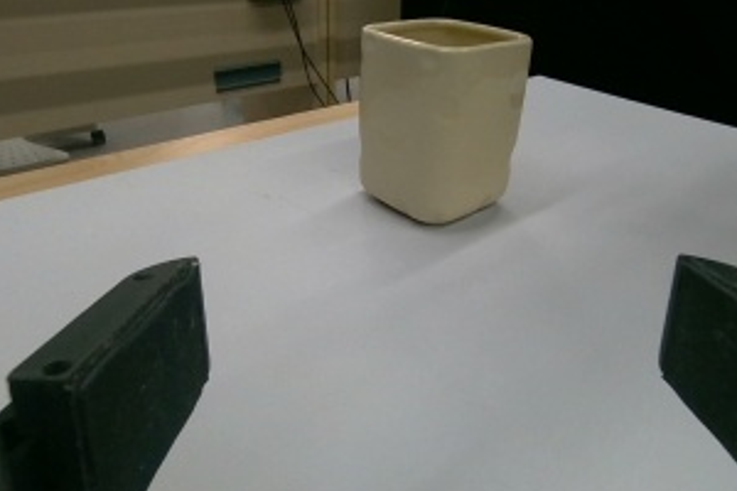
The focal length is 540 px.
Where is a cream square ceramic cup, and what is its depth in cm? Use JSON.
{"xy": [443, 65], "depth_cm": 27.4}
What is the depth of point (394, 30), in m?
0.327
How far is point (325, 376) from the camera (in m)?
0.222
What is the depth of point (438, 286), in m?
0.280
